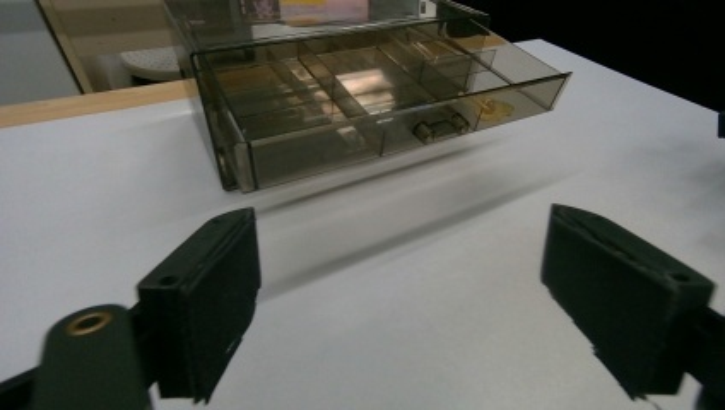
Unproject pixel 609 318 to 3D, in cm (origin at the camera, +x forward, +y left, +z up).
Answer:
(7.5, -5.0, -2.3)

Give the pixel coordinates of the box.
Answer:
(342, 94)

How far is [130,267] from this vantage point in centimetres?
22.7

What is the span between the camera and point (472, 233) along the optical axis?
0.264 metres

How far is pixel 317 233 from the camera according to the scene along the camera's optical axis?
10.09 inches

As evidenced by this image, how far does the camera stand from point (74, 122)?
0.338 metres

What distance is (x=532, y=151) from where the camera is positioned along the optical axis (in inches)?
13.67

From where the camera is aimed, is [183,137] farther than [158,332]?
Yes

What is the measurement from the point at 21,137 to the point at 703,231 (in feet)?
1.824

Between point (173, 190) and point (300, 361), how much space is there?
17.0 cm

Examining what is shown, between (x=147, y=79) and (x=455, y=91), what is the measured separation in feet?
5.764

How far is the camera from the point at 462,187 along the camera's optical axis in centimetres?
30.3

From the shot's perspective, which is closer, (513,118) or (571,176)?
(513,118)

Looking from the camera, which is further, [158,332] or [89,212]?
[89,212]

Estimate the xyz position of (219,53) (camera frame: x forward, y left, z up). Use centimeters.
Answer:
(22.2, 8.6, 9.1)

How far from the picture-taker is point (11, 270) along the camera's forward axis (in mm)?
221

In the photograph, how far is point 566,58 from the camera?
0.537m

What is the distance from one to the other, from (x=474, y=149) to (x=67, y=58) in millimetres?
1322
